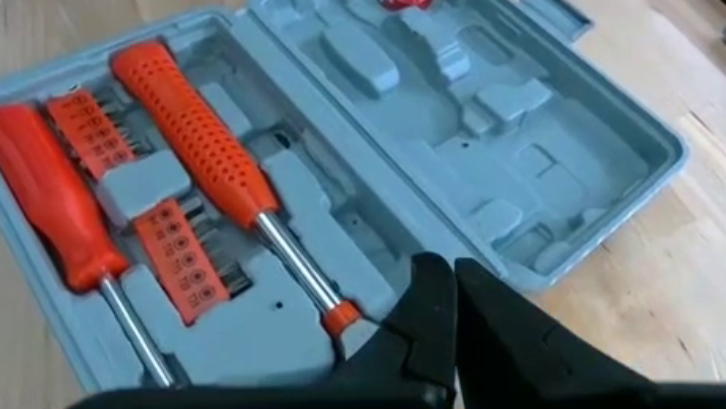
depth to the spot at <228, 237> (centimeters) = 20.4
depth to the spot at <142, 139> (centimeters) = 22.9
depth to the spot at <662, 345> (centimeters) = 20.1
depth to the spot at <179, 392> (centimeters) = 3.6
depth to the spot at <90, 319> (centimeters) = 17.8
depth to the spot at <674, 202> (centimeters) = 23.9
